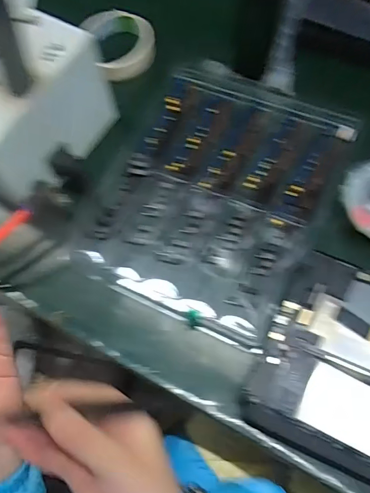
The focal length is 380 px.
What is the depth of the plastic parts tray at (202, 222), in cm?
40.0
